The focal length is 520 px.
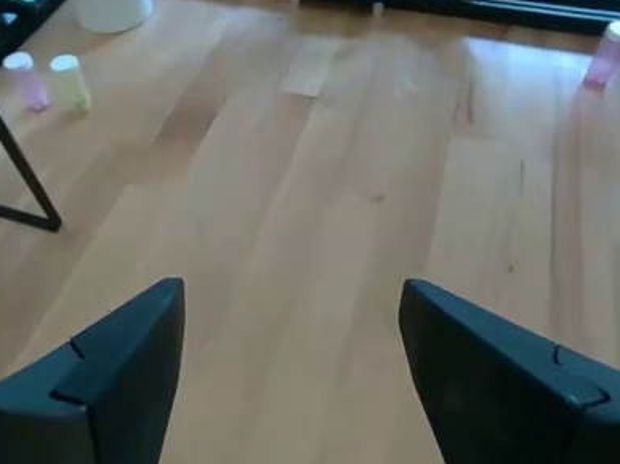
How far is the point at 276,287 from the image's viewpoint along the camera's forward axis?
1.393ft

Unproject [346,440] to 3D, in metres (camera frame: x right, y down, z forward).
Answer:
(0.023, 0.141, 0.359)

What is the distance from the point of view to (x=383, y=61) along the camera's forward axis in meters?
0.60

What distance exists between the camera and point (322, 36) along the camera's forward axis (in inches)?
24.76

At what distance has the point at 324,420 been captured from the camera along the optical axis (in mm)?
365

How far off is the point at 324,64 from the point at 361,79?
0.157 ft

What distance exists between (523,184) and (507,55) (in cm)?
19.7

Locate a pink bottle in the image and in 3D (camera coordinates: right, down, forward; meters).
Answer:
(23, 80), at (-0.300, -0.159, 0.504)

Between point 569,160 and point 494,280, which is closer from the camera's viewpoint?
point 494,280

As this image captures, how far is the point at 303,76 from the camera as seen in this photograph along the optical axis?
22.94 inches

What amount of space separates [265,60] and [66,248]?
0.32 metres

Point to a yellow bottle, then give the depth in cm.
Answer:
(66, 82), 50.4 cm

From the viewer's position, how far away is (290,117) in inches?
21.38

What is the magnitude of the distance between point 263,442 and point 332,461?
0.155 feet

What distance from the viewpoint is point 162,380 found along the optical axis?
90 millimetres

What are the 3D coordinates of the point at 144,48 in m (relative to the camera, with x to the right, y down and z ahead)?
(-0.202, -0.224, 0.607)

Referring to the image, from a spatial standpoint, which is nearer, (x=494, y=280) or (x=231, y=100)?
(x=494, y=280)

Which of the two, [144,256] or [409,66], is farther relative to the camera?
[409,66]

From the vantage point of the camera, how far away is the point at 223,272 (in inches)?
16.94
